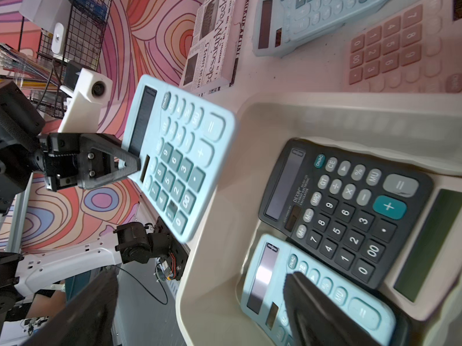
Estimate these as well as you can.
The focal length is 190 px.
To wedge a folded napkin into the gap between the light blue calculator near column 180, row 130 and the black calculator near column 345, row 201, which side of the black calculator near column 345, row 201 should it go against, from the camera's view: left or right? Left
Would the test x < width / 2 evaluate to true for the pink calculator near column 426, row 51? No
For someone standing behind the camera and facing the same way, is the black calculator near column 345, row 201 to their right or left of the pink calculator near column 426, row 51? Left
